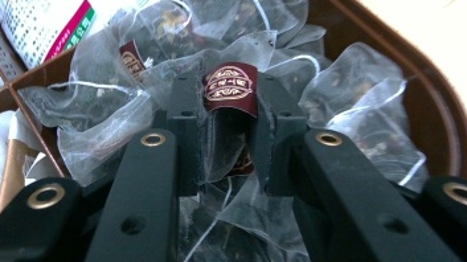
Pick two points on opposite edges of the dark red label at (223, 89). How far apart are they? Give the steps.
Actual size ≈ 1.6 cm
Endpoints: (205, 89), (254, 89)
Size in pixels = 254 - 205 = 49 px
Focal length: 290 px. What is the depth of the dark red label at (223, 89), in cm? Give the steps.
Depth = focal length * actual size / size in pixels = 290 * 1.6 / 49 = 9.5 cm
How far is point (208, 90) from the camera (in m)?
0.10
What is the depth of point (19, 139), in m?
0.10
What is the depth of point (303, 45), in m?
0.13
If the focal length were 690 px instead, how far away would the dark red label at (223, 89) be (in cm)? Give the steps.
Depth = focal length * actual size / size in pixels = 690 * 1.6 / 49 = 22.5 cm
